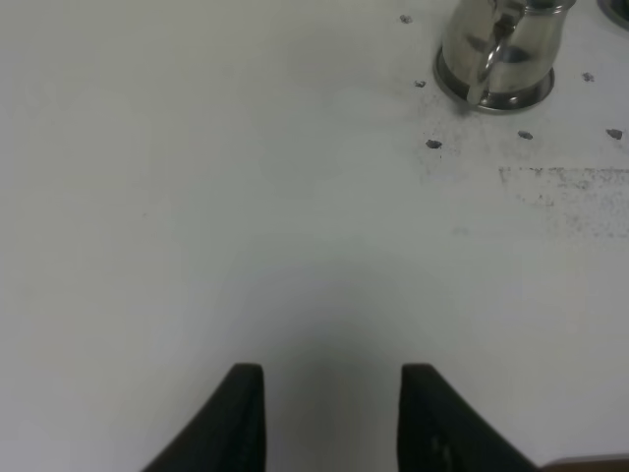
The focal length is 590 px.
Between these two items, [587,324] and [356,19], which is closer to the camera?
[587,324]

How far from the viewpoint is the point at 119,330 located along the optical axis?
1.168 feet

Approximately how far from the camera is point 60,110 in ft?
1.462

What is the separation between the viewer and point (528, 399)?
0.345 metres

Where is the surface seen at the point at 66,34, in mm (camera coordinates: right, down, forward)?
(-205, -167, 489)

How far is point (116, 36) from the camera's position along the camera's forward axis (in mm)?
491

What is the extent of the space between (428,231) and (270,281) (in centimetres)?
11.2

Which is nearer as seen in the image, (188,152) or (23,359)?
(23,359)

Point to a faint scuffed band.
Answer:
[566,187]

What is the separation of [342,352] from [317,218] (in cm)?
9.7

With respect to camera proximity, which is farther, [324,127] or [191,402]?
[324,127]

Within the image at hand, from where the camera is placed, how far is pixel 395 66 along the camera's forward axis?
48.8cm

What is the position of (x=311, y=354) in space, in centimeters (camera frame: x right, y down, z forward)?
(-0.5, 6.8, 35.3)

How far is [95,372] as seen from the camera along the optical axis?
342mm

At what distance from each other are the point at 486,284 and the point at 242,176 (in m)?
0.181

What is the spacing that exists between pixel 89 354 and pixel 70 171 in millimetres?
139

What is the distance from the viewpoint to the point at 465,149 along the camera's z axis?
0.443m

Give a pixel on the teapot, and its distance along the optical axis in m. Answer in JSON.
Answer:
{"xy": [503, 44], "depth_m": 0.404}

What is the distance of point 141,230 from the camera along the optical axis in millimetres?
394
